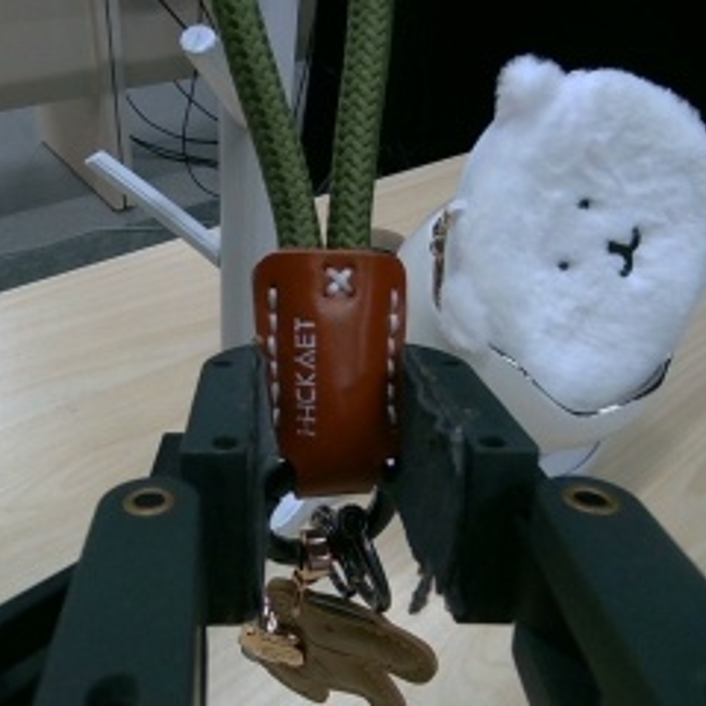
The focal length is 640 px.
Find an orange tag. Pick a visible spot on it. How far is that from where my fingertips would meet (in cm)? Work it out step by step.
Where the fingertips would meet: pixel (337, 389), depth ≈ 11.2 cm
Orange tag: pixel (327, 292), depth ≈ 8.9 cm
Ahead = object depth − fingertip depth = 8.9 − 11.2 = -2.3 cm
Right of the fingertips ≈ -0.3 cm
Down from the fingertips ≈ -1.5 cm
Total distance = √(ahead² + right² + down²) = √((-2.3)² + (-0.3)² + (-1.5)²) = 2.8 cm
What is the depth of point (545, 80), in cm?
24.3
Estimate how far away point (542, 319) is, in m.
0.259
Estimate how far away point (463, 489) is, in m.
0.073
